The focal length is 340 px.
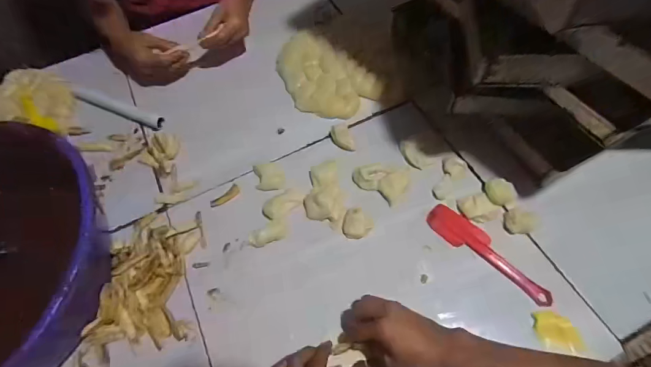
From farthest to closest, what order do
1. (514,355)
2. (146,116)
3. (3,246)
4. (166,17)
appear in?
(166,17) > (146,116) > (3,246) > (514,355)

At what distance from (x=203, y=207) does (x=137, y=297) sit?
0.165 m

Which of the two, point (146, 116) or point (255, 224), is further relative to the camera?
point (146, 116)

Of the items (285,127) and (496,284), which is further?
(285,127)

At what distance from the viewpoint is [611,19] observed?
1.186 feet

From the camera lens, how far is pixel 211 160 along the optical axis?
0.636 metres

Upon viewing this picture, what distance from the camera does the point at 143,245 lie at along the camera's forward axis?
52.9 cm

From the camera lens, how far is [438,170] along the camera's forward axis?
589 mm

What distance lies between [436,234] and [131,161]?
0.559 metres

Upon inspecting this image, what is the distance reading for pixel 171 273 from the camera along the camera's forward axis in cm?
52.2

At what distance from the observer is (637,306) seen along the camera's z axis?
1.643 ft

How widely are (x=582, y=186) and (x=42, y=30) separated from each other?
112.5 centimetres

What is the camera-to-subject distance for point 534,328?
1.531 ft

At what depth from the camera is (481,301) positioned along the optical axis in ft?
1.614

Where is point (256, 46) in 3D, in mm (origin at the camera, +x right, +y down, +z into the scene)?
(-154, -304, 761)

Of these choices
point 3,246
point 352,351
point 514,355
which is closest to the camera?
point 514,355

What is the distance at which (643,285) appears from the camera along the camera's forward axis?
0.492 meters

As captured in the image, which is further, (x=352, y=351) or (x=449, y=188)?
(x=449, y=188)

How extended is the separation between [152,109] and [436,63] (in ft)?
1.844

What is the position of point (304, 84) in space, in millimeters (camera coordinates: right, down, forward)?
(-41, -195, 677)

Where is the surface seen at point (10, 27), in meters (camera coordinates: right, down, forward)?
(-0.664, -0.328, 0.719)

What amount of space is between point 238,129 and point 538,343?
1.931 ft

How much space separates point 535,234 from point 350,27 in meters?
0.544
